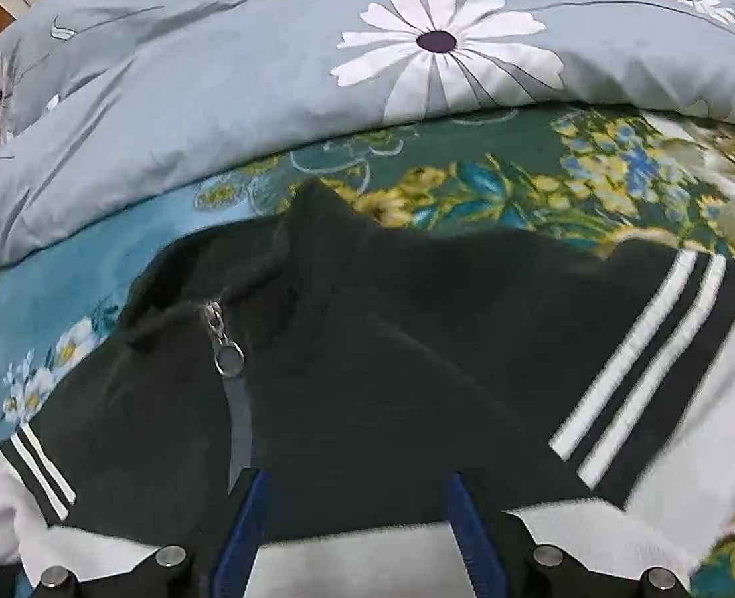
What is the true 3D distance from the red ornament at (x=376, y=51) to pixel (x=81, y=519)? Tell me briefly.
I can't tell, because I don't see any red ornament.
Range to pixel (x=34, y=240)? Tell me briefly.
In camera coordinates, pixel (x=34, y=240) has a depth of 42.2cm.
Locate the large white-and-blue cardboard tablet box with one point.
I can't find the large white-and-blue cardboard tablet box in this picture.
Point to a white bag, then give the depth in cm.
I don't see the white bag anywhere in the frame.
